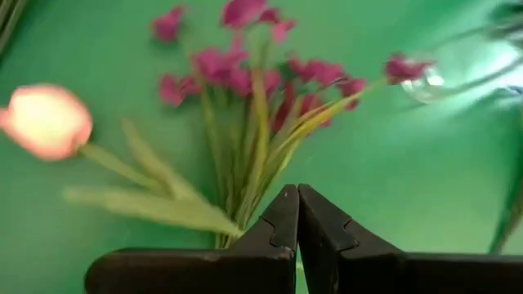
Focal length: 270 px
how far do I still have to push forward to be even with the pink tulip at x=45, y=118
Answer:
The pink tulip at x=45, y=118 is 0.062 m ahead.
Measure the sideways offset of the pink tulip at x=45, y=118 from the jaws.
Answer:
From here, 0.146 m left.
